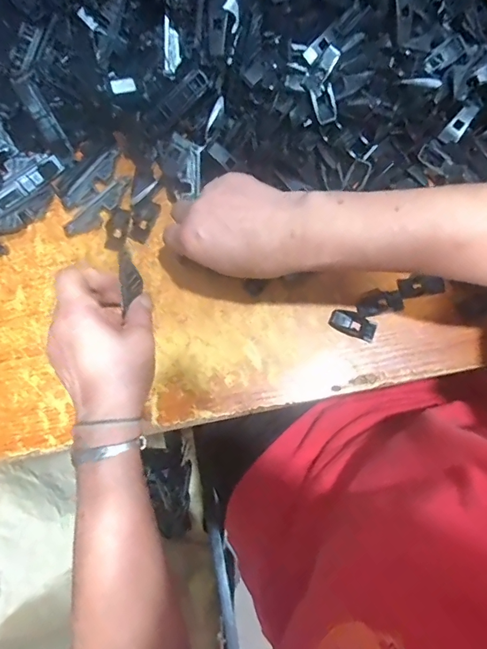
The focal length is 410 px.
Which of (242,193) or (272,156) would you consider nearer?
(242,193)

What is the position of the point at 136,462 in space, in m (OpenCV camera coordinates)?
(-0.076, 0.098, 0.294)

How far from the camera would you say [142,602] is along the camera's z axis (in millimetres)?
272

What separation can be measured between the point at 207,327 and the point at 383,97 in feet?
0.87

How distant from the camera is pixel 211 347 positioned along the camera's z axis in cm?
38.5

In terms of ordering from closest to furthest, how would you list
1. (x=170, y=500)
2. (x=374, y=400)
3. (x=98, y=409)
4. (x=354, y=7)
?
(x=98, y=409)
(x=354, y=7)
(x=374, y=400)
(x=170, y=500)

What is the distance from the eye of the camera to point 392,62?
367 millimetres

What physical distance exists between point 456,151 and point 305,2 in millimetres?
187

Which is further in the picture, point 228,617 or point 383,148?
point 228,617

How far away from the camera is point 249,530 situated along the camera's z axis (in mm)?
430

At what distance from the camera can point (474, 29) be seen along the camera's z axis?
42.2 cm

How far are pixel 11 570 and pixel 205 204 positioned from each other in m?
0.73

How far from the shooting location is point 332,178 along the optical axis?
0.38 metres

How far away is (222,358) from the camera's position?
382 mm

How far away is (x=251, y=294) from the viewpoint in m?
0.40

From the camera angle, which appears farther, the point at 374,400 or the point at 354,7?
the point at 374,400

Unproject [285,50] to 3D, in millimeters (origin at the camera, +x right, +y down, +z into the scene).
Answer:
(37, -240, 363)

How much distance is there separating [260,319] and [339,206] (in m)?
0.14

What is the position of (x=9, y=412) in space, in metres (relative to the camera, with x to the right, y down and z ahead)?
(-0.211, 0.079, 0.374)

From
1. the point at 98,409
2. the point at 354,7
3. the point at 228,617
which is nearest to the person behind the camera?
the point at 98,409

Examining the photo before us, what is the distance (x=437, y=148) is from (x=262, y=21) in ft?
0.64

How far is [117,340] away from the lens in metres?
0.31

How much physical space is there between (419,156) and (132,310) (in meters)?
0.30
